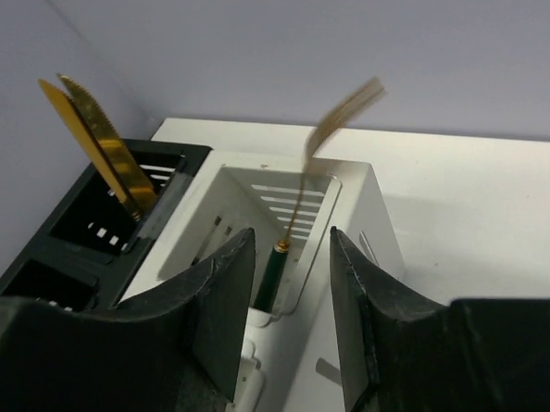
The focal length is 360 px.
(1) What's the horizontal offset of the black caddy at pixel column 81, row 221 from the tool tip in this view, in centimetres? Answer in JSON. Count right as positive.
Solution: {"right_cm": -15.0}
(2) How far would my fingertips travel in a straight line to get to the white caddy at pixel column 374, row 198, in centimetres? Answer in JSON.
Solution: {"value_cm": 5.7}
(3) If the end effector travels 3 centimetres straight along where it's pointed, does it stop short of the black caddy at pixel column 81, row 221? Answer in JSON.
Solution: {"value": true}
